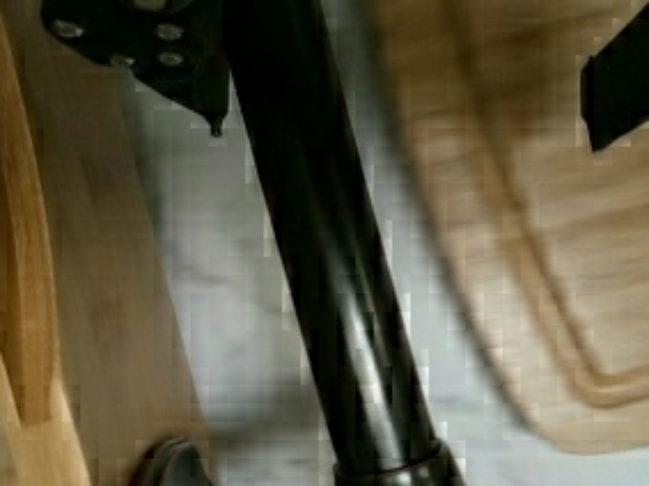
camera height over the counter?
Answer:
0.235 m
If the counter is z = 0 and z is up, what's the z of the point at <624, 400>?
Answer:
0.015 m
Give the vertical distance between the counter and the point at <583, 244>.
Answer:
0.016 m
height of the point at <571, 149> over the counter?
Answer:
0.016 m
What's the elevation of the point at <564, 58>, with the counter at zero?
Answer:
0.017 m
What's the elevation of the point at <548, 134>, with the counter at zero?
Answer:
0.017 m
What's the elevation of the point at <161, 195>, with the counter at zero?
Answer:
0.000 m
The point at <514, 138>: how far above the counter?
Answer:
0.017 m
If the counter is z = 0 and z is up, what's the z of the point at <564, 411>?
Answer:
0.016 m
